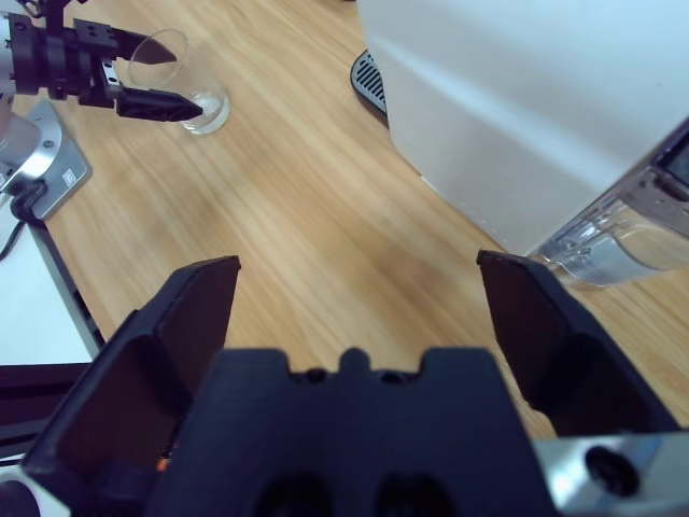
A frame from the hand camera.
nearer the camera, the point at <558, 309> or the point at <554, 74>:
point at <558, 309>
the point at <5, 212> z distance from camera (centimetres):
43.4
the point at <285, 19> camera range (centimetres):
40.0
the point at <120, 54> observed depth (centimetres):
32.8
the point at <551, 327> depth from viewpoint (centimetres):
8.0
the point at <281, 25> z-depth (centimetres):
39.9
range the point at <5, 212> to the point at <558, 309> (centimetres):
65.5
